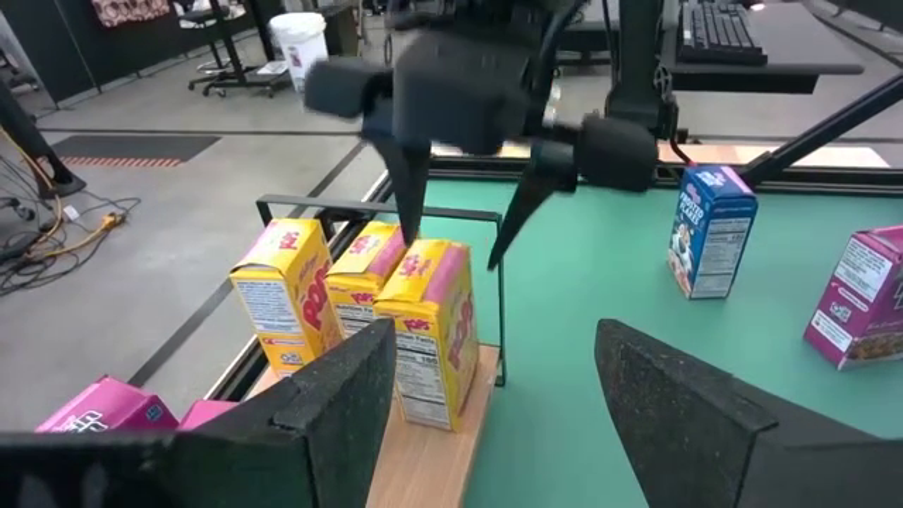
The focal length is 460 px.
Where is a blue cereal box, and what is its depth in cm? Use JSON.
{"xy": [716, 202], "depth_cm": 41.4}
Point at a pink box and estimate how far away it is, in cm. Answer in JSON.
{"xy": [854, 330], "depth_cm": 37.3}
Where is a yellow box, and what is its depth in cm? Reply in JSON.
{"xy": [277, 277], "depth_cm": 30.6}
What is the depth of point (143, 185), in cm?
286.6
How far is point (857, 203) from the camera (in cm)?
57.9
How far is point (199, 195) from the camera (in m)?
2.691
